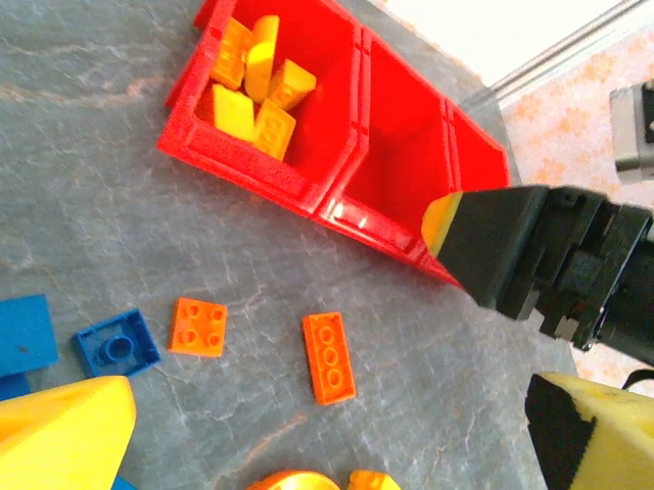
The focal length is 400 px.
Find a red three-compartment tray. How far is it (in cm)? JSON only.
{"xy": [382, 145], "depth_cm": 45.1}
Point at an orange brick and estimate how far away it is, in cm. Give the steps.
Position in the image: (332, 377)
Endpoints: (319, 315), (337, 402)
Span in pixels = √((337 - 319)² + (402 - 315)²) = 89 px
Actual span ≈ 6.5 cm
Depth = focal length · actual span / span in pixels = 400 · 6.5 / 89 = 29.2 cm
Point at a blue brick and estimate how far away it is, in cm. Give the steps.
Position in the image: (117, 346)
Endpoints: (104, 321), (127, 376)
Span in pixels = √((127 - 104)² + (376 - 321)²) = 60 px
Actual span ≈ 3.2 cm
Depth = focal length · actual span / span in pixels = 400 · 3.2 / 60 = 21.3 cm
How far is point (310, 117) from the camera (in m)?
0.35
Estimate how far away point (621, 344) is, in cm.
17.6
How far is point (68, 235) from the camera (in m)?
0.23
